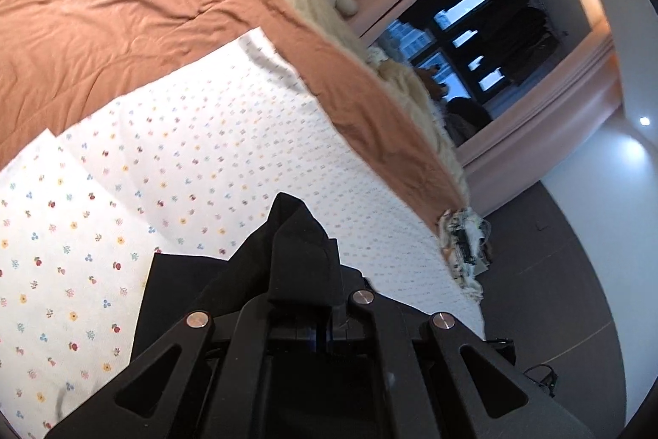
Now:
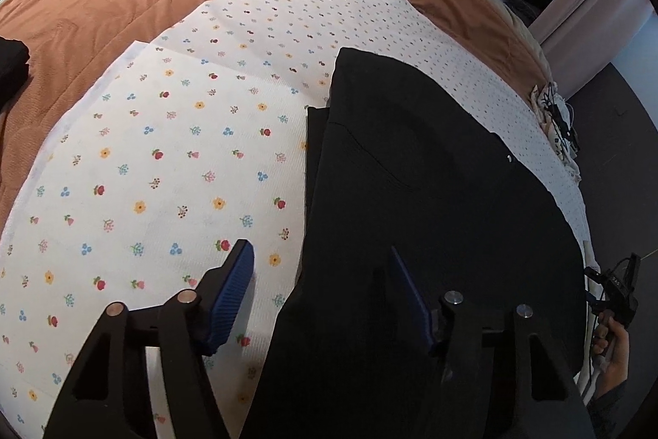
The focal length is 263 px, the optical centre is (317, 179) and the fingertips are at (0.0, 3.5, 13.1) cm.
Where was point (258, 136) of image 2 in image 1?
[111, 268]
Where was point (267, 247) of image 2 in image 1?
[102, 358]
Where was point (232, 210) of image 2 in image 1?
[82, 324]
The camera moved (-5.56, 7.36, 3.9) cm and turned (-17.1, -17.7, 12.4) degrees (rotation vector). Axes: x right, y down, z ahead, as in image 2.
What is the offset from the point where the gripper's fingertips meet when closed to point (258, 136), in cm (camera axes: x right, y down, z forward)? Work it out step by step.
Same point in image 1: (111, 268)
Lens distortion: too large to triangulate
Depth by eye ≈ 17.4 cm
Right of the camera = (x - centre x) × depth / focal length = (258 - 317) × 17.4 / 263 = -3.9 cm
Down from the camera = (y - centre y) × depth / focal length = (136 - 179) × 17.4 / 263 = -2.8 cm
From the fingertips = (right, down, depth) - fingertips = (-3.9, -2.8, 17.4) - (0.0, 3.5, 13.1) = (-3.9, -6.3, 4.3) cm
Between the fingers? no
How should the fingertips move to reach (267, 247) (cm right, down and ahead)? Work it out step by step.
Same point in image 1: (102, 358)
Lens distortion: too large to triangulate
Depth by eye ≈ 14.2 cm
Right of the camera ≈ -2.8 cm
Down from the camera ≈ 3.9 cm
From the fingertips = (right, down, depth) - fingertips = (-2.8, 3.9, 14.2) - (0.0, 3.5, 13.1) = (-2.8, 0.4, 1.1) cm
Between the fingers? maybe
